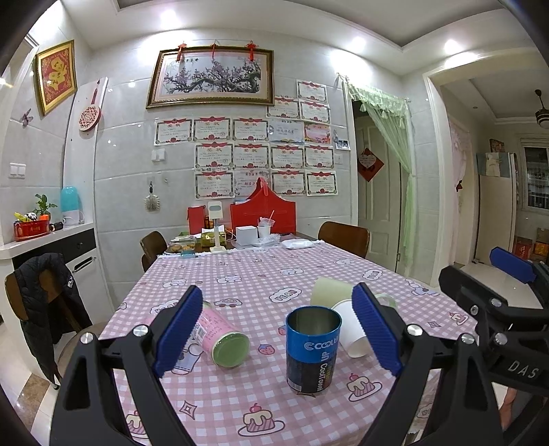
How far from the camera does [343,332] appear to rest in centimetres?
29.4

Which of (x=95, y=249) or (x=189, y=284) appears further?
(x=95, y=249)

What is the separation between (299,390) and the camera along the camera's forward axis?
0.216 m

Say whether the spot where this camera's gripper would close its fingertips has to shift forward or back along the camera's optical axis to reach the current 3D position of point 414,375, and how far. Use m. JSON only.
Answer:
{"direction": "back", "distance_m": 0.084}

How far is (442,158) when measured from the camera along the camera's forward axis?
155.8cm

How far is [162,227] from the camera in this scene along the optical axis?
132.1 centimetres

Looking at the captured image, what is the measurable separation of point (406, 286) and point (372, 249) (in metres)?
2.130

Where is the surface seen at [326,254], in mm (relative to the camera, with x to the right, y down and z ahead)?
(214, 105, 868)

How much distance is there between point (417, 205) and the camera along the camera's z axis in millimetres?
1988

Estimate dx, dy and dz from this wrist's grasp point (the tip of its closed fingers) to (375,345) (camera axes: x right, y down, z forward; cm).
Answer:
(4.6, 1.9, -5.2)

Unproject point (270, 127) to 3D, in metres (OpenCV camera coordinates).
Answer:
(-0.036, -0.750, 1.441)

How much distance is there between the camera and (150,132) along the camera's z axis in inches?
46.91

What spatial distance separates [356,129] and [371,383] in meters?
2.715

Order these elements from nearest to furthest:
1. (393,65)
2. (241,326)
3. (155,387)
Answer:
1. (155,387)
2. (241,326)
3. (393,65)

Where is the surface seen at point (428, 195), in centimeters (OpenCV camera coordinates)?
(164.4, -36.5, 182.8)

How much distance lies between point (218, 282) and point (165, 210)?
956 millimetres

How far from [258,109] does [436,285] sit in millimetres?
2465

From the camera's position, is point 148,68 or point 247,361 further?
point 148,68

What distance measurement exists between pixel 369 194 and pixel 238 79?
1936 mm

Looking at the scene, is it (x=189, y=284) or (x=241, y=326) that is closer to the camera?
(x=241, y=326)

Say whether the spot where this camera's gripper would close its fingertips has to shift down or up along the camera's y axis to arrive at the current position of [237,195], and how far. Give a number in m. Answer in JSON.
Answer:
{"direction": "up", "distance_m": 0.271}

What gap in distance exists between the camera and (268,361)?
291 mm

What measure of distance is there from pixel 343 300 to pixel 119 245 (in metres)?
1.540

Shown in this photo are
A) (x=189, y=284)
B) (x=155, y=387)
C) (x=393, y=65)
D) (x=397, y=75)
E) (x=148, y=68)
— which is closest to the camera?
(x=155, y=387)

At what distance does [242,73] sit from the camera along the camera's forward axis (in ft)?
4.226

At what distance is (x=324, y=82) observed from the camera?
4.912 ft

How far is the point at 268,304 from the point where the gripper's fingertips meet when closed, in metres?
0.377
